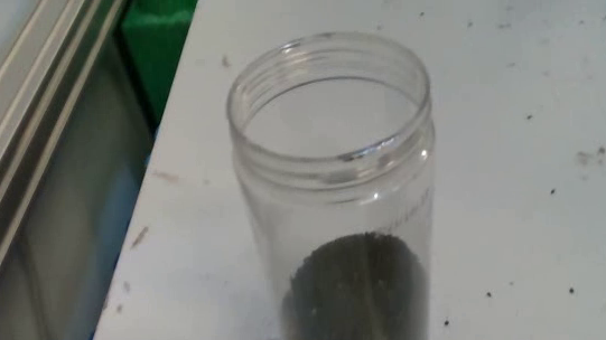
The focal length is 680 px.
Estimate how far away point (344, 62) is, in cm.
22.0
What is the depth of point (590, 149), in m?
0.42
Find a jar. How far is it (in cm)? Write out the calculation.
Position in the image: (331, 116)
Edges: (258, 247), (430, 230)
Apparent size = sqrt((430 - 258)**2 + (247 - 230)**2) = 173 px
True size ~ 5.8 cm
Distance = focal length * true size / apparent size = 680 * 5.8 / 173 = 22.8 cm
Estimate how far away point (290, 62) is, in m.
0.22
